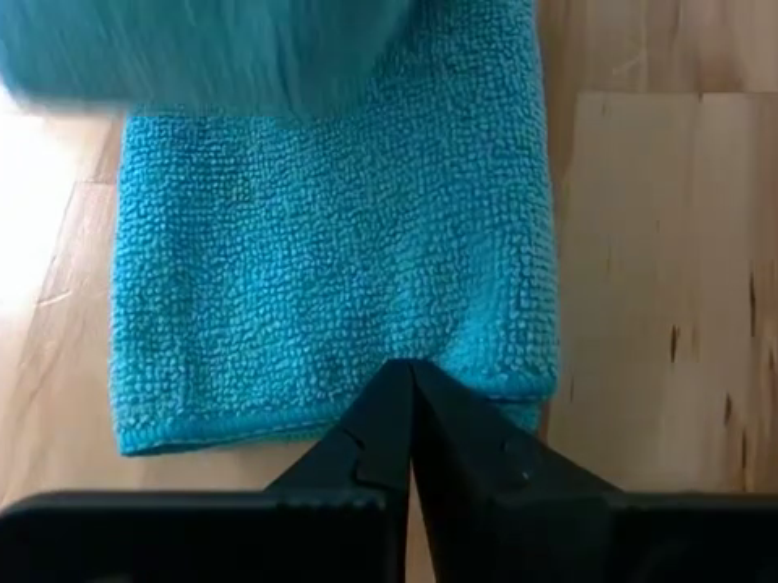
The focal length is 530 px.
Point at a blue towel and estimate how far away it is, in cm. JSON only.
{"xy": [336, 240], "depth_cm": 11.8}
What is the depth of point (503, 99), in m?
0.117
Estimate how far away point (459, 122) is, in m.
0.118
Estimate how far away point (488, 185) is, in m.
0.113
